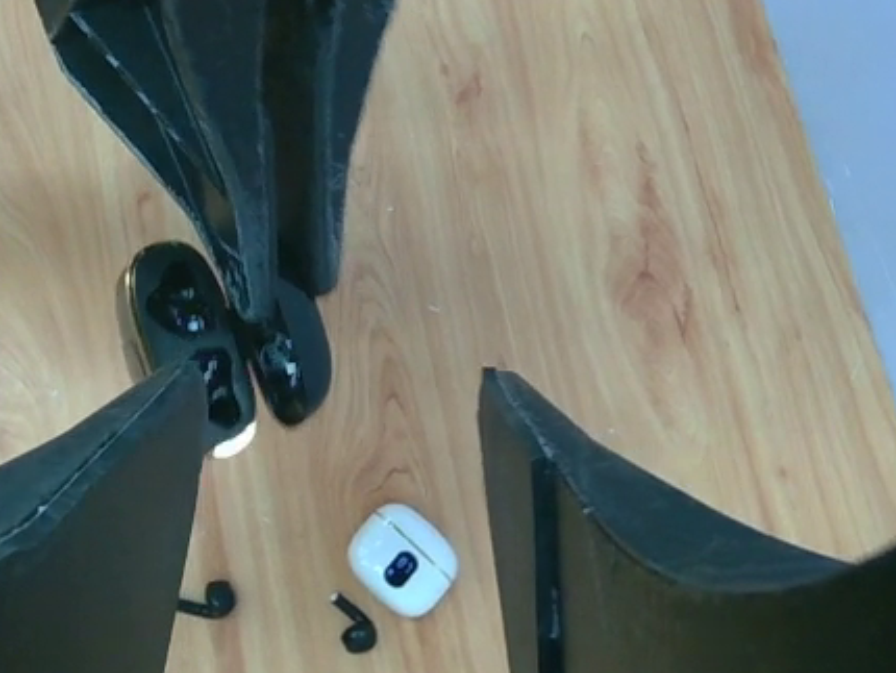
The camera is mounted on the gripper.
### Along the gripper's pointing direction, how far is the fingertip plane from the tiny black earbud at <217, 605>, in millimeters? Tell me briefly.
Still 77 mm.

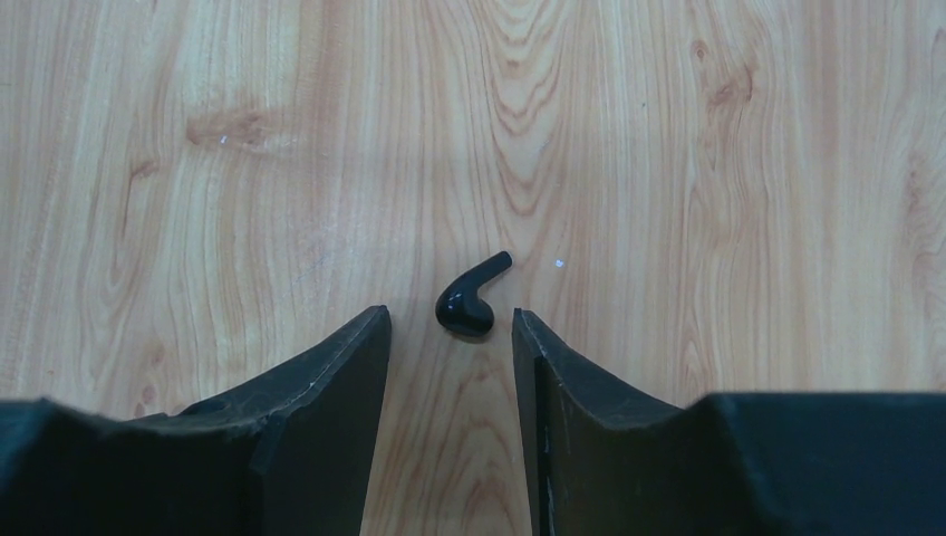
### Along the gripper's pointing direction, how far is the fingertip plane from the glossy black earbud at <464, 313>, in millimeters? Tell me briefly.
Still 5 mm.

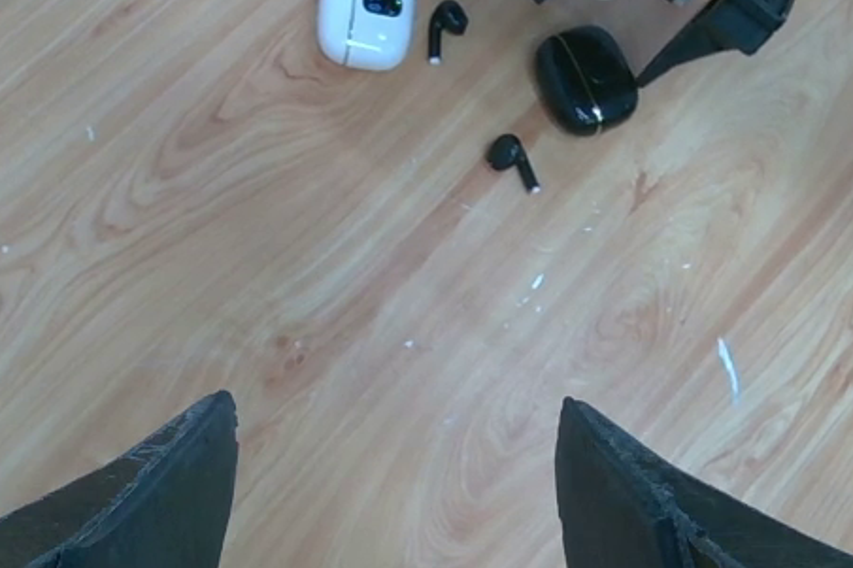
### Along the gripper's pointing direction, how far is the fingertip plane from the tiny black earbud at <450, 17>, in millimeters? Tell me briefly.
Still 286 mm.

